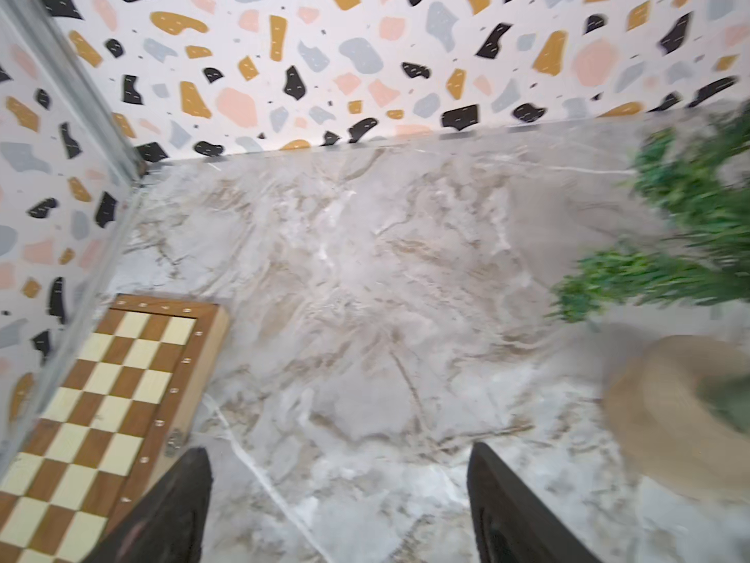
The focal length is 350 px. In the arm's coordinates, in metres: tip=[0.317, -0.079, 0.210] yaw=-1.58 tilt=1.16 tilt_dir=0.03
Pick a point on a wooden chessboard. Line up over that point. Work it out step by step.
Wooden chessboard: at (107, 437)
Spot straight below the gripper: (364, 531)
Gap right in the picture ≈ -0.203 m
Gap up in the picture ≈ 0.057 m
Picture right, in the arm's axes = (cos(yaw), sin(yaw)) = (cos(-1.58), sin(-1.58)) = (-0.009, -1.000)
Picture up, in the arm's axes = (-sin(yaw), cos(yaw)) = (1.000, -0.009)
Move = gap right * picture right + gap up * picture up = -0.203 * (-0.009, -1.000) + 0.057 * (1.000, -0.009) = (0.059, 0.202) m
Target = tip + move = (0.317, -0.079) + (0.059, 0.202) = (0.376, 0.123) m
Distance to move = sqrt(0.059^2 + 0.202^2) = 0.210 m
Lined up to begin with (within 0.02 m)? 0.210 >= 0.02, so no
